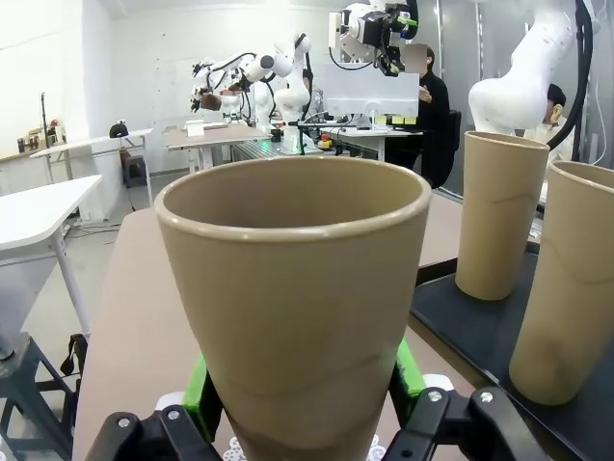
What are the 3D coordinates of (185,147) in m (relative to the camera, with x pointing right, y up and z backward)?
(-0.630, 0.434, -1.705)

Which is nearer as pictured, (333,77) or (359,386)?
(359,386)

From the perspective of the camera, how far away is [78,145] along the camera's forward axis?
244.3cm

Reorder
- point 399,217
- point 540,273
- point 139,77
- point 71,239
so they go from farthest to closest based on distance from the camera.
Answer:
1. point 139,77
2. point 71,239
3. point 540,273
4. point 399,217

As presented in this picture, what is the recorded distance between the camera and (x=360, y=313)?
0.07 meters

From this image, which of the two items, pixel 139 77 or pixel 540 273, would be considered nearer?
pixel 540 273

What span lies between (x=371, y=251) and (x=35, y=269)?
3029 millimetres

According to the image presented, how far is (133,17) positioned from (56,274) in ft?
12.30

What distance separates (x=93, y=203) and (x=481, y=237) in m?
3.58

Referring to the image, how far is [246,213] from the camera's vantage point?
12.2 centimetres

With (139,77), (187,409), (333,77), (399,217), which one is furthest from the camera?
(139,77)

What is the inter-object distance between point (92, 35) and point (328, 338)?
410.1 centimetres

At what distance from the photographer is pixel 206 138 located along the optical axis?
1.89 m

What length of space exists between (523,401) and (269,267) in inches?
9.20

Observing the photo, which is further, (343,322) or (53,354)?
(53,354)

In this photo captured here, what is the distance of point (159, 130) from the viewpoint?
180.38 inches

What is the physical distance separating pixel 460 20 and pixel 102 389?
157.93 inches

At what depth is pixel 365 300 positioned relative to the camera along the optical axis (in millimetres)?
72

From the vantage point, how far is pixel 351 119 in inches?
94.28

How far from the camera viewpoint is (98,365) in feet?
0.78

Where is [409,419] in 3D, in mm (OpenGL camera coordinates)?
(28, -52, -84)

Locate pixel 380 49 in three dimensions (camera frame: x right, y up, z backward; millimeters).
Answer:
(146, 359, -620)

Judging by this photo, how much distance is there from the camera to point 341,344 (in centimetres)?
7.5
